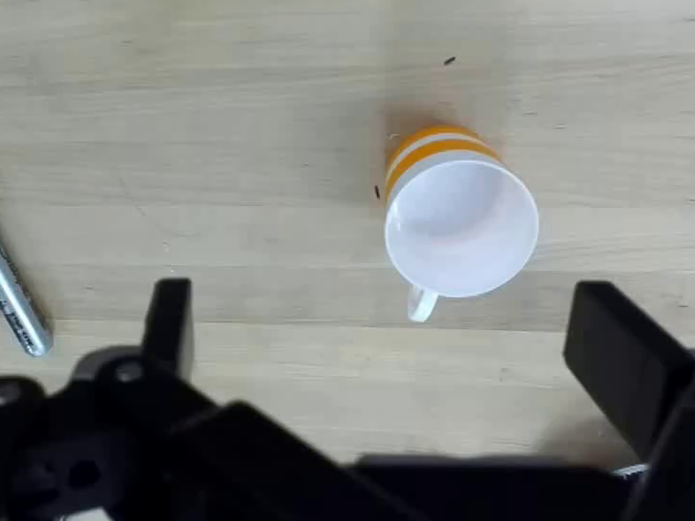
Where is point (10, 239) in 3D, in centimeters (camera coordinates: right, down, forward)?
(-22.5, -1.3, 44.4)

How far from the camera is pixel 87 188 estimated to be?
429mm

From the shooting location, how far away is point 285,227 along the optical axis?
1.448 feet

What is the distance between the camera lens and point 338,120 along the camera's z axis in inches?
16.26

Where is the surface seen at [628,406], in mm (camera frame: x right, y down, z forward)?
(54, 28, 146)

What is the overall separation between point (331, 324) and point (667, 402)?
1.123ft

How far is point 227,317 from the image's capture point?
46.8 cm

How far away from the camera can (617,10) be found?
15.35 inches

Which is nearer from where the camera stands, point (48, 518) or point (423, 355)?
point (48, 518)

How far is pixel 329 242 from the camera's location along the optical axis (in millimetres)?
446

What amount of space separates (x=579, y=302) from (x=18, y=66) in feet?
1.187

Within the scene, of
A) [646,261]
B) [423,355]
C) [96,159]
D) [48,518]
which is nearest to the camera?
[48,518]

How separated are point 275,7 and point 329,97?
0.060 meters

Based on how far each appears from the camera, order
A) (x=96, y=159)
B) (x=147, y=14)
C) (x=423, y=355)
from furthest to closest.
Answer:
(x=423, y=355) → (x=96, y=159) → (x=147, y=14)

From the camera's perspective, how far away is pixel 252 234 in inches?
17.45

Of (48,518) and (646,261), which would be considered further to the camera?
(646,261)

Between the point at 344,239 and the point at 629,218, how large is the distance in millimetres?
167

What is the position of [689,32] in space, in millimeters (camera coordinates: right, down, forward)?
(179, -121, 395)

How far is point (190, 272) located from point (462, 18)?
226mm

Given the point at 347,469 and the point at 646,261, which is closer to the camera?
the point at 347,469

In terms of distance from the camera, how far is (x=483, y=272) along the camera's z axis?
37.3 cm

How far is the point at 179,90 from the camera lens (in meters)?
0.404
